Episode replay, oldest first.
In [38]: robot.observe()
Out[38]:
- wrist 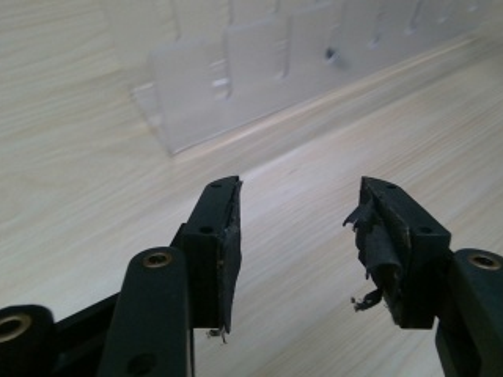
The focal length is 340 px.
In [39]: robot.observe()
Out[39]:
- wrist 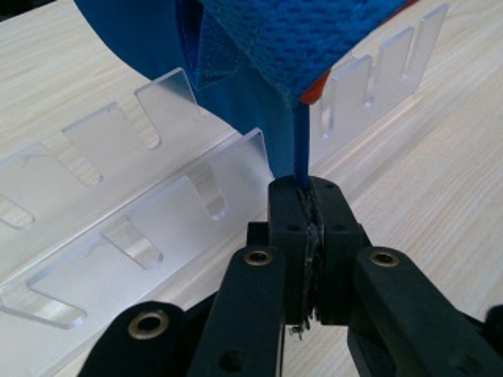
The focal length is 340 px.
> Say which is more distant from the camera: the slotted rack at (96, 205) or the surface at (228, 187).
The slotted rack at (96, 205).
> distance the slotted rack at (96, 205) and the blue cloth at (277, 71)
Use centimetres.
16.6 centimetres.
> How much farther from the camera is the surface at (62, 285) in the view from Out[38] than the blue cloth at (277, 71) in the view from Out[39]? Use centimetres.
8.8 centimetres.
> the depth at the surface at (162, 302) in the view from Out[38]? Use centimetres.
6.0 centimetres.
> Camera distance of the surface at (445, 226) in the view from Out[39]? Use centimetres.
18.9 centimetres.
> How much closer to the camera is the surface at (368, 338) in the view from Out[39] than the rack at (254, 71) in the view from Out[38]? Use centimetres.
11.3 centimetres.
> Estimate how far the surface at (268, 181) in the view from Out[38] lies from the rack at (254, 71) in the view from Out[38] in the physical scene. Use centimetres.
6.1 centimetres.
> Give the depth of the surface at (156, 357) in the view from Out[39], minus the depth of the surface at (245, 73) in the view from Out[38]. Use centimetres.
-13.1 centimetres.
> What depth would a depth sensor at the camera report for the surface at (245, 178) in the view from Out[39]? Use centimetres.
16.9 centimetres.
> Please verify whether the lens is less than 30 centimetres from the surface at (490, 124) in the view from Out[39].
Yes.
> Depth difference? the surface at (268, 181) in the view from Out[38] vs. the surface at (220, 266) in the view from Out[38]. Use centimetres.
12.2 centimetres.
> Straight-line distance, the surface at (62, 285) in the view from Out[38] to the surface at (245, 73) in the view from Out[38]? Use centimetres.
13.7 centimetres.
